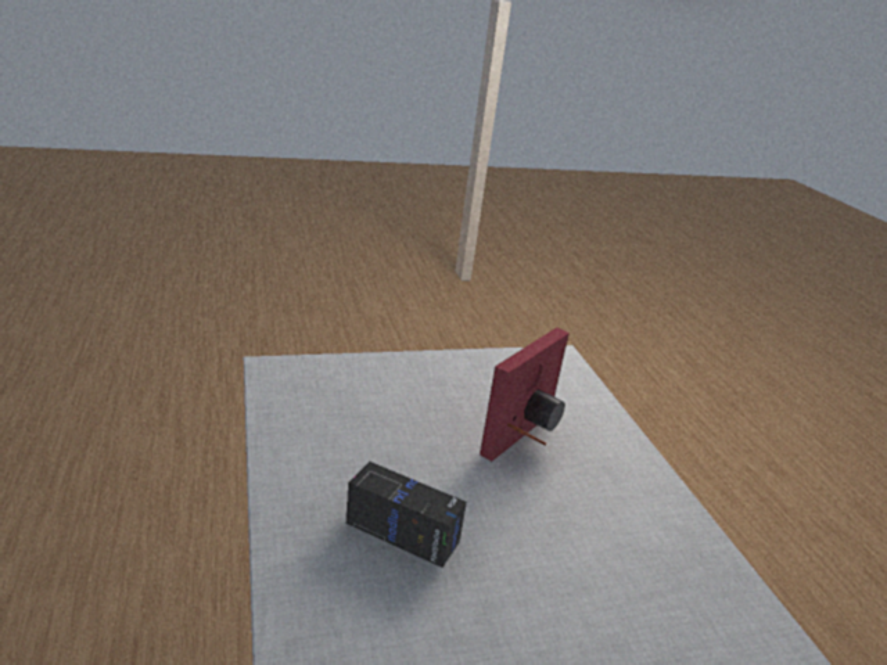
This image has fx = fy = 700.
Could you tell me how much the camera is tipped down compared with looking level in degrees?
~28°.
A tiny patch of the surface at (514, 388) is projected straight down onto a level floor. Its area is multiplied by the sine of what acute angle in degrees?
~0°.
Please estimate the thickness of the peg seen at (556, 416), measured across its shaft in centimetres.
~5.1 cm.
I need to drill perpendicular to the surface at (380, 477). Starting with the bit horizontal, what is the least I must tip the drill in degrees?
~90°.
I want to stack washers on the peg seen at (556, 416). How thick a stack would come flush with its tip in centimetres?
~4.2 cm.
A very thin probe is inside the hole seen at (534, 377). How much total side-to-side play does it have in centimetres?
~4.6 cm.
